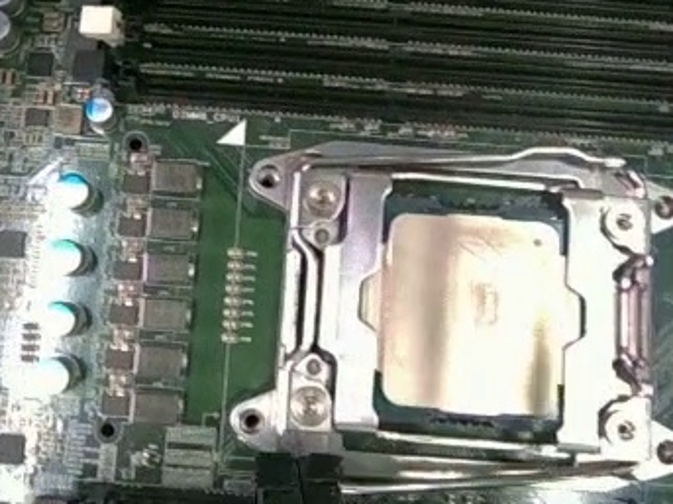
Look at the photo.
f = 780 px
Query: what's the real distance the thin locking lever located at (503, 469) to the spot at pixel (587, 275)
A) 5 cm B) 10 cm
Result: A)
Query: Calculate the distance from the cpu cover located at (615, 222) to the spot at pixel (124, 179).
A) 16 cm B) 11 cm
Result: B)
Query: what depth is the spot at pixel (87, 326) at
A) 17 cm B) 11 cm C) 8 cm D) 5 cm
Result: A)
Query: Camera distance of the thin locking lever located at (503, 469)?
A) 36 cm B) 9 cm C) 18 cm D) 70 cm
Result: C)
